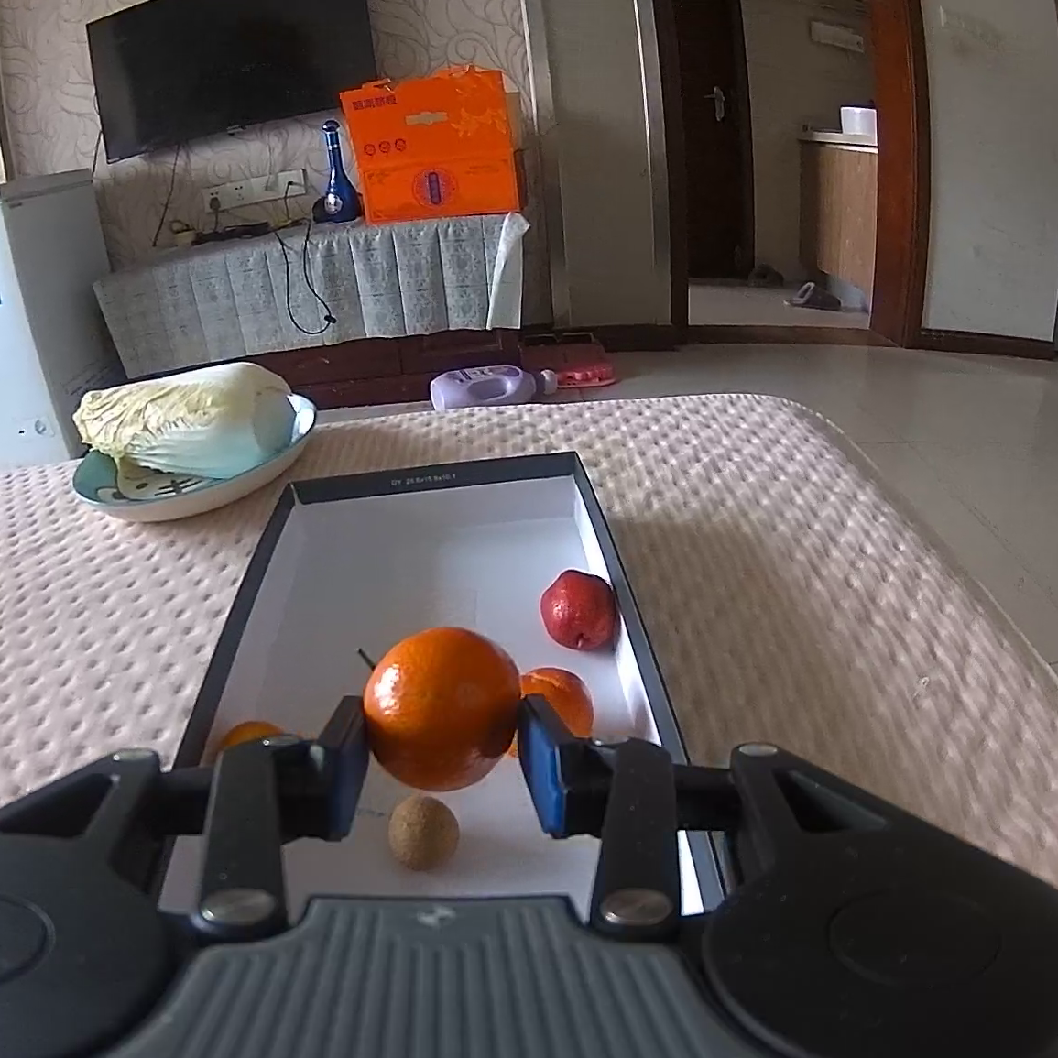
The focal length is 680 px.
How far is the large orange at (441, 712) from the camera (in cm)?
13.8
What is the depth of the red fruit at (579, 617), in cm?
30.6
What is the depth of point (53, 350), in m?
1.65
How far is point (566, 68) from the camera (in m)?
1.64
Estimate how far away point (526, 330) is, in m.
2.02
